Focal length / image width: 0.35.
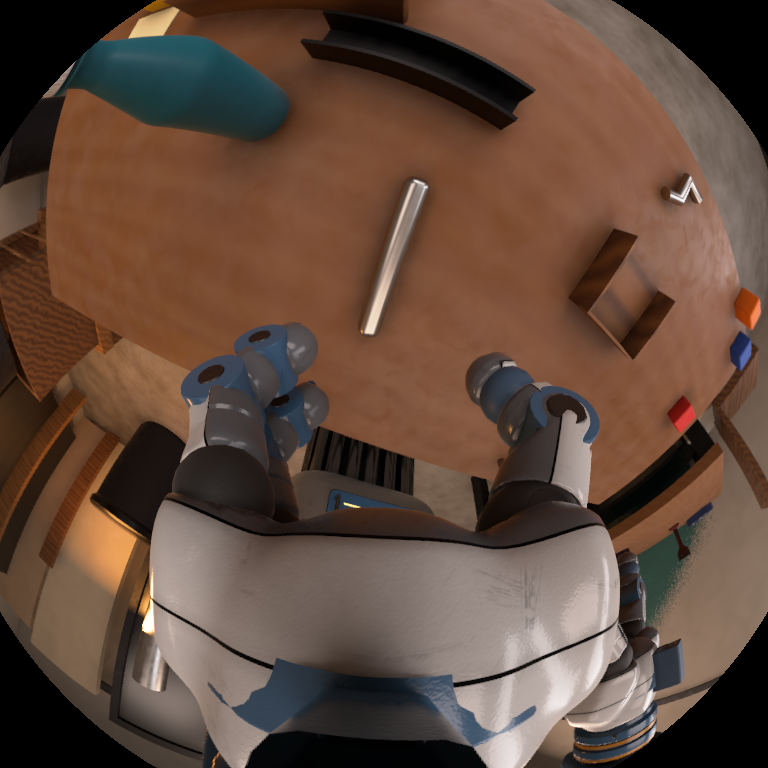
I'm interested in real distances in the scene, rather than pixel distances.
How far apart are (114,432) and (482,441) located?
3693mm

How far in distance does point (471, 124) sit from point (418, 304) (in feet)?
0.537

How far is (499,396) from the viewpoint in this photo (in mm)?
89

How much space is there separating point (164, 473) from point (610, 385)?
8.152 ft

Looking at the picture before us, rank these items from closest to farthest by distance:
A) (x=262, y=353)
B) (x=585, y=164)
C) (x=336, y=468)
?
1. (x=262, y=353)
2. (x=585, y=164)
3. (x=336, y=468)

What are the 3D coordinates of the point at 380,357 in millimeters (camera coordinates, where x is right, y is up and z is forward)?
(-3, 26, 263)

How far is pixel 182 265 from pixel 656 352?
0.576 meters

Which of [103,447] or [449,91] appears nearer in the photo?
[449,91]

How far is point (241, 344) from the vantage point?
3.43 inches

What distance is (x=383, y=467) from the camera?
0.602 meters

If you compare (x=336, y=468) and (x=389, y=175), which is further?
(x=336, y=468)

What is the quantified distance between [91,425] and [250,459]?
3.993m

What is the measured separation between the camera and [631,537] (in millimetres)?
744

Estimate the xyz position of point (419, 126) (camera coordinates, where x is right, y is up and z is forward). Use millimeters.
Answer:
(26, 190, 132)

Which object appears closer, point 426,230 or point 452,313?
point 426,230

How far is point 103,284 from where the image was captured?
202mm

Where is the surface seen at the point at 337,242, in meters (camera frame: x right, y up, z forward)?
(-0.038, 0.115, 0.195)

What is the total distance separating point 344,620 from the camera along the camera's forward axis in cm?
2.2

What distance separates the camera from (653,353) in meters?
0.228

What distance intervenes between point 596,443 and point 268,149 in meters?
0.557

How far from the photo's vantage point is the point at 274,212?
178 millimetres

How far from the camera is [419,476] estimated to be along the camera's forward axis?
1.823 meters

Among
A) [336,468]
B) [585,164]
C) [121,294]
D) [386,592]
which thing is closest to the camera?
[386,592]
